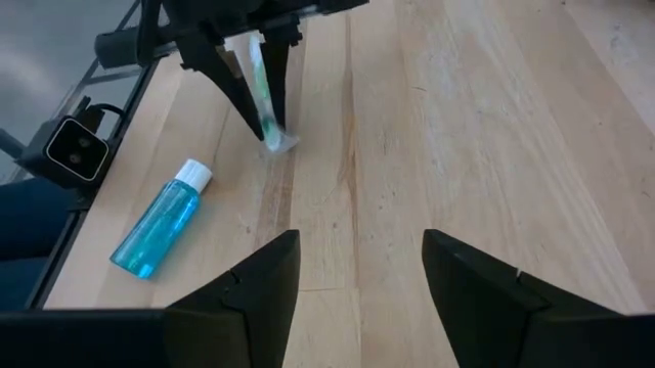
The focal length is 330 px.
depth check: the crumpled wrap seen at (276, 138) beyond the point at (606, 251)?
Yes
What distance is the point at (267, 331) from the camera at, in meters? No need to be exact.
0.07m
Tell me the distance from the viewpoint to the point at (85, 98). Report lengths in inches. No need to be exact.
12in
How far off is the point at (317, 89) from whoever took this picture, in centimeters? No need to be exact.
30cm
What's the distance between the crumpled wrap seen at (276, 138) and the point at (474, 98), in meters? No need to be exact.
0.16m
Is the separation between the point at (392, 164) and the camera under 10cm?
No
